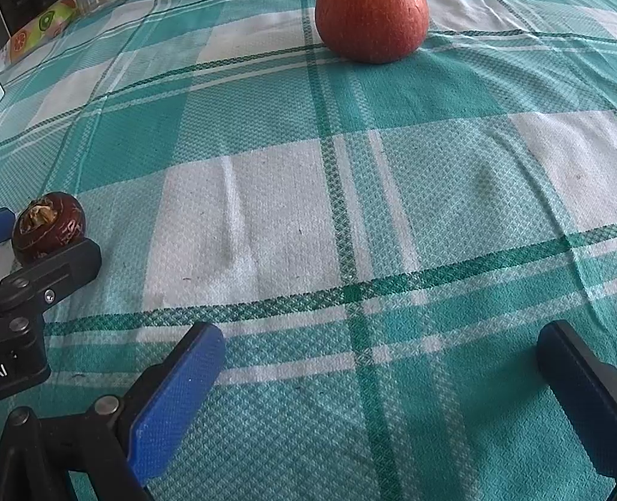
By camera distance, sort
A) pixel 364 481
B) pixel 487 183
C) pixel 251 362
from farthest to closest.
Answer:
1. pixel 487 183
2. pixel 251 362
3. pixel 364 481

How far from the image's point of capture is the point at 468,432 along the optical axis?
89 mm

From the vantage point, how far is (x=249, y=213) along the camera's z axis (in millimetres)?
145

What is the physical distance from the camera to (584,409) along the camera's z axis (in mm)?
65

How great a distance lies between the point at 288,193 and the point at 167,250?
5.4cm

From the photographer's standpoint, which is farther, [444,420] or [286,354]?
[286,354]

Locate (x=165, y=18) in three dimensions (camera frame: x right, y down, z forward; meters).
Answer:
(-0.157, -0.226, 0.302)

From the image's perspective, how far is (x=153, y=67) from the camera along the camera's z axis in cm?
23.6

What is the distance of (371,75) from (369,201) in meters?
0.092

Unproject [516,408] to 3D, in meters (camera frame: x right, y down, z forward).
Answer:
(0.058, 0.049, 0.089)

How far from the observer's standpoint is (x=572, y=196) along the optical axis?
123 millimetres

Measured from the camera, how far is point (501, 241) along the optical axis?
119 millimetres

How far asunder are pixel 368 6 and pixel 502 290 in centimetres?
15.2

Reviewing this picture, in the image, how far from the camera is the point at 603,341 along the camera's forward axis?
0.301ft

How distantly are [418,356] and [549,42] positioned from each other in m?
0.243

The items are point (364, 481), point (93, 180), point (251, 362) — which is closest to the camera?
point (364, 481)

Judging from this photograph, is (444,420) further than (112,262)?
No

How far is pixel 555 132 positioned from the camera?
144 millimetres

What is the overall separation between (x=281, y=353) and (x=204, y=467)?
0.149ft

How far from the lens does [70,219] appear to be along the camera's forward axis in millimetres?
144

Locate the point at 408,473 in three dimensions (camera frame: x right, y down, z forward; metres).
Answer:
(0.025, 0.063, 0.087)

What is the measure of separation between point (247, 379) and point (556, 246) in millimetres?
117

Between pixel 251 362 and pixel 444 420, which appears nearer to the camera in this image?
pixel 444 420
